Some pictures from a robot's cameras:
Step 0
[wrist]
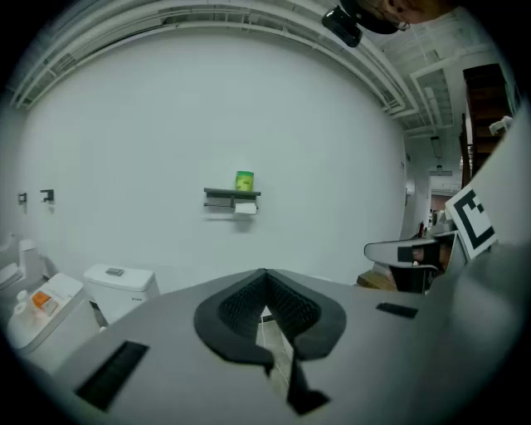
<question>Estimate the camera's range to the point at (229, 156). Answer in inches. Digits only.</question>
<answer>26.6</answer>
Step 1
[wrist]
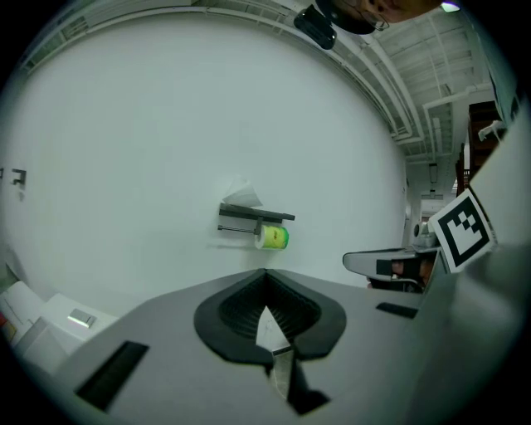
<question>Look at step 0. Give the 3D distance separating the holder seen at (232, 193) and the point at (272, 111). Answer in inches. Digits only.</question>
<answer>24.4</answer>
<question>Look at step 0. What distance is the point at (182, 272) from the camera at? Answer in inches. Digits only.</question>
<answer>27.0</answer>
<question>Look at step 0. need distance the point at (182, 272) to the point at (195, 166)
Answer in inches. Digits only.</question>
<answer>26.6</answer>
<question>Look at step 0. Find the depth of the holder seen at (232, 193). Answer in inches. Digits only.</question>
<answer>24.7</answer>
